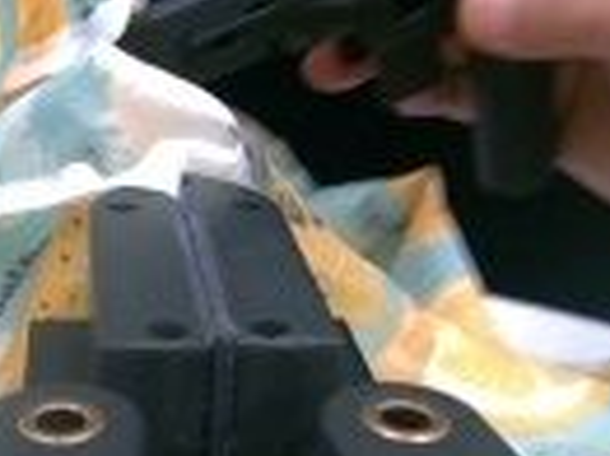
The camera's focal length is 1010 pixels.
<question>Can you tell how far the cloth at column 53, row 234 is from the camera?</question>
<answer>146 millimetres</answer>
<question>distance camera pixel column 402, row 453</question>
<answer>77 millimetres</answer>
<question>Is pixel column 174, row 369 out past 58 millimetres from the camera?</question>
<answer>Yes</answer>
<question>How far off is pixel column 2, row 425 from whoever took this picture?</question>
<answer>74 millimetres</answer>
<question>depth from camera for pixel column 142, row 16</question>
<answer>260 millimetres</answer>
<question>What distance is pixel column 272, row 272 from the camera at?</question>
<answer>101 millimetres</answer>
